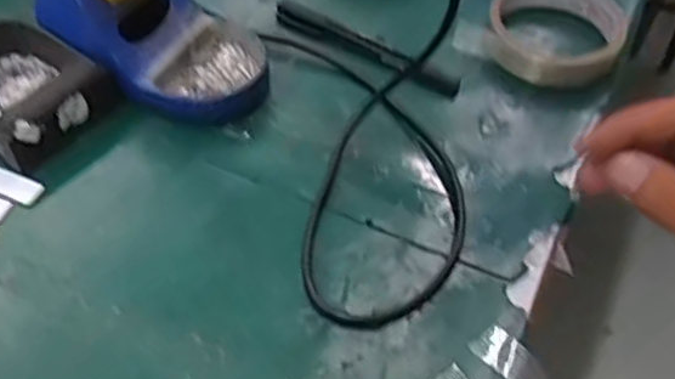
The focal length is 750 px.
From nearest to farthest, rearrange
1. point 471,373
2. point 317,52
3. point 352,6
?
point 471,373 < point 317,52 < point 352,6

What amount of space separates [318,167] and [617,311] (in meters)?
0.864

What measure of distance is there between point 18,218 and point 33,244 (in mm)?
21

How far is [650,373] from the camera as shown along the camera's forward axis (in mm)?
1173

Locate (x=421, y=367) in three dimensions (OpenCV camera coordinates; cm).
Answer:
(4.0, 8.6, 36.1)

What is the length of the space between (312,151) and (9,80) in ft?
0.650

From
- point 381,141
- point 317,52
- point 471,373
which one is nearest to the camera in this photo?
point 471,373

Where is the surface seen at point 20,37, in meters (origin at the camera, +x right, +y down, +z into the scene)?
(-0.201, -0.096, 0.472)

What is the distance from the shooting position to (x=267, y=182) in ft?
1.409

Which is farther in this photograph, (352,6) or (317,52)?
(352,6)

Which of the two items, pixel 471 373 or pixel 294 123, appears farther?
pixel 294 123

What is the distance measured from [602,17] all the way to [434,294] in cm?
24.1

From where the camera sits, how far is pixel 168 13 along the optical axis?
468 millimetres

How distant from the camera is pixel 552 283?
1174mm

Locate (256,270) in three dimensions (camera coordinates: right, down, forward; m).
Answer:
(-0.043, 0.042, 0.392)

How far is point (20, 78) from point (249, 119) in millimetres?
148

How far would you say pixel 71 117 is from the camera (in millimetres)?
434

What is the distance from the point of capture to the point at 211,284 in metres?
0.386

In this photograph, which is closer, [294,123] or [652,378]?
[294,123]

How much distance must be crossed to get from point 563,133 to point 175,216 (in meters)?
0.236

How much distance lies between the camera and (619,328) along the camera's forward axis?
116.6 cm

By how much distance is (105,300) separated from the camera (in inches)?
14.92

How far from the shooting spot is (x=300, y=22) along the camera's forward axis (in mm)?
511
